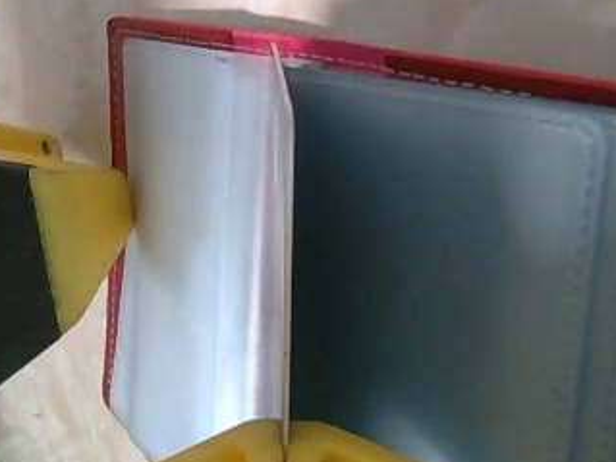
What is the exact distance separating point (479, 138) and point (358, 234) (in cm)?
2.5

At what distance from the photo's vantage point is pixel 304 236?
0.118 m

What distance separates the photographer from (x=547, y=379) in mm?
87

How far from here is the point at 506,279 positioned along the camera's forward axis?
0.294 ft

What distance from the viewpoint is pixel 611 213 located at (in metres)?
0.080

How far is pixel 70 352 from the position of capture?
0.250 metres

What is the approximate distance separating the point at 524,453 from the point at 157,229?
0.328 feet

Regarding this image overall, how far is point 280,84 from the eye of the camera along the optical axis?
11.9 centimetres

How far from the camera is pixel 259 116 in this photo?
129 millimetres

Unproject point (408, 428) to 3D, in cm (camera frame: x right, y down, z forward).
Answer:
(1.4, 2.7, 10.6)

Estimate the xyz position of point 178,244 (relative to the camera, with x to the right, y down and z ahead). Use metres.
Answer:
(-0.027, 0.003, 0.159)

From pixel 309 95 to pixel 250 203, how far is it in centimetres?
2.8

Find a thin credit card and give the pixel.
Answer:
[280, 246]

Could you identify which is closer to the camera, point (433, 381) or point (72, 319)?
point (433, 381)

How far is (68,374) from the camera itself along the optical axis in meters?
0.255

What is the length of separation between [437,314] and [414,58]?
37mm

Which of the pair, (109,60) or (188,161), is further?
(109,60)

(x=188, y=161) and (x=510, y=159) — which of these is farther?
(x=188, y=161)
